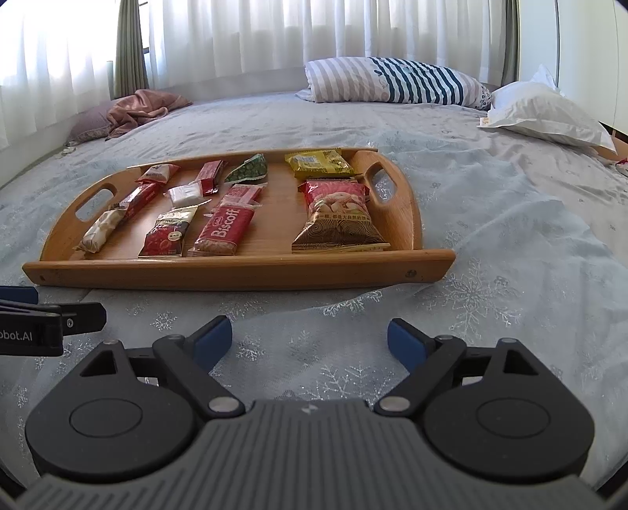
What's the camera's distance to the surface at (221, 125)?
About 74.1 cm
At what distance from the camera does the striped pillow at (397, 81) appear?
About 107.8 cm
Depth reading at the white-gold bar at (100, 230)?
About 23.1 cm
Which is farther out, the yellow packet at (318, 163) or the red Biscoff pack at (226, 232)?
The yellow packet
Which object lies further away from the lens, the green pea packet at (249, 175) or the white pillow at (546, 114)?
The white pillow
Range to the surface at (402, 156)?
About 39.2 cm
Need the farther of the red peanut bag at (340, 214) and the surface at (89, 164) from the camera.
The surface at (89, 164)
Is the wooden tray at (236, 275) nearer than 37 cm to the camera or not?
Yes
